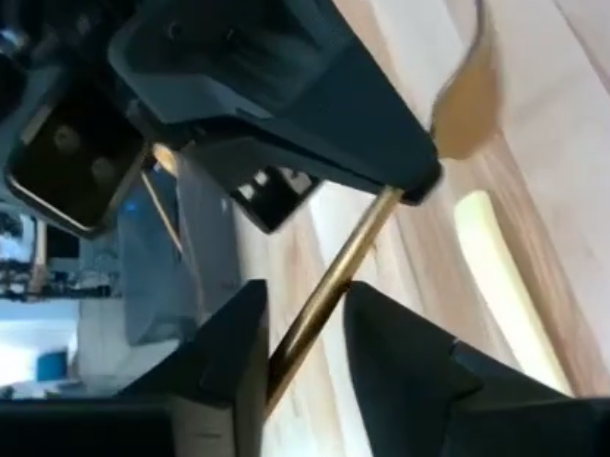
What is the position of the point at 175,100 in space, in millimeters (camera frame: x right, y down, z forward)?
(-35, -34, 124)

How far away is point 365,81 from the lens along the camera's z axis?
111 mm

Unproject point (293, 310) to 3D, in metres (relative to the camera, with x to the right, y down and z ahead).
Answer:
(-0.010, 0.063, 0.367)

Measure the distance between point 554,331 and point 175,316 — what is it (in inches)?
12.19

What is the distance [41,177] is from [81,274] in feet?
11.785

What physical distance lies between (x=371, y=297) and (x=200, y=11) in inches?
3.22

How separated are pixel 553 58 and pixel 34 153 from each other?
202 millimetres

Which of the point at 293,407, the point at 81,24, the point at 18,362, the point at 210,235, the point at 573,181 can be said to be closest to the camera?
the point at 81,24

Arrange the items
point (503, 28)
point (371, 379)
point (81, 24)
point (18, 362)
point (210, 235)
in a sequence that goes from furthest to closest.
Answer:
point (18, 362)
point (210, 235)
point (503, 28)
point (81, 24)
point (371, 379)

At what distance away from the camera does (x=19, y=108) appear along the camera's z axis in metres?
0.134

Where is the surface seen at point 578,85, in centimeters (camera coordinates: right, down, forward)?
(10.7, -5.6, 19.5)

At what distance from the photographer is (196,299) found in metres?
0.412

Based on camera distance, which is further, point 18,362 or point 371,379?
point 18,362

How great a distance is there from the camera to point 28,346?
12.622 feet

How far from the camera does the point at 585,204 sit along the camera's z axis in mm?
192

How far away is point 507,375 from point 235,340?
0.039 m

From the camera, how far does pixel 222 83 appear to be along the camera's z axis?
116 millimetres

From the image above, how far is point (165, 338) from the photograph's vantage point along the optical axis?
0.476 metres

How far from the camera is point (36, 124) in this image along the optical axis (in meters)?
0.136

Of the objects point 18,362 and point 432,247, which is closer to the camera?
point 432,247

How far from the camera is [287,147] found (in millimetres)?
131

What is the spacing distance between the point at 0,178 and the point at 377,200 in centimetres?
10.9
